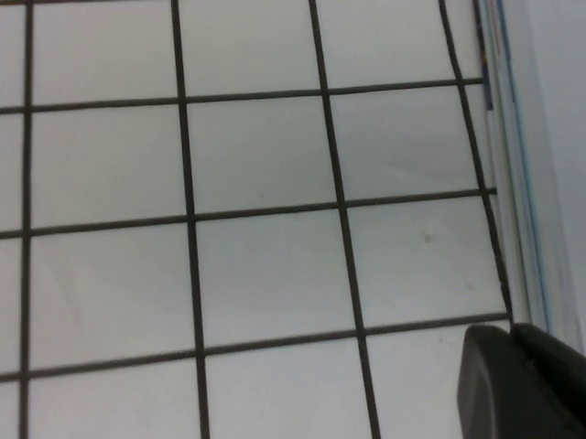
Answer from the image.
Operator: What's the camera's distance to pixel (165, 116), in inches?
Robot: 10in
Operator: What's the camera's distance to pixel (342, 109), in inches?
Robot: 11in
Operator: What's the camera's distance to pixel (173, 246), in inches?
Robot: 10in
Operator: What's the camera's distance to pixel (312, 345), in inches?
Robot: 9in
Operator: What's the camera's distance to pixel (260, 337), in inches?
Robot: 9in
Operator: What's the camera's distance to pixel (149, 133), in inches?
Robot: 10in
